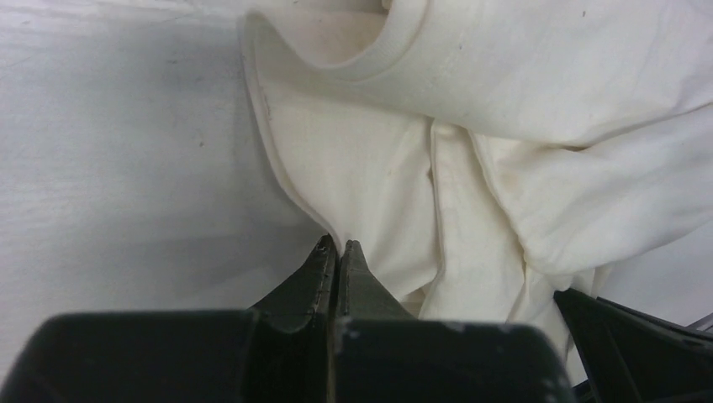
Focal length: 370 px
At what distance from the camera does the surface at (517, 166) appear?
Options: 0.32m | 0.19m | 0.54m | 0.90m
0.19m
Distance of the surface at (547, 152) relative to the surface at (495, 341)?
Options: 0.19m | 0.09m
0.19m
Of the surface at (349, 108) and the surface at (547, 152), which one is farther from the camera?
Options: the surface at (349, 108) | the surface at (547, 152)
the surface at (547, 152)
Please determine whether the surface at (182, 58) is closer to the camera than the surface at (495, 341).
Options: No | Yes
No
Depth to the surface at (610, 333), please.
Options: 0.11m | 0.24m | 0.08m | 0.16m
0.24m
Is distance camera to the surface at (536, 208) smaller than 0.4m?
Options: Yes | No
Yes
Distance, the surface at (182, 58) to the surface at (349, 108)?
Options: 0.13m | 0.06m
0.06m
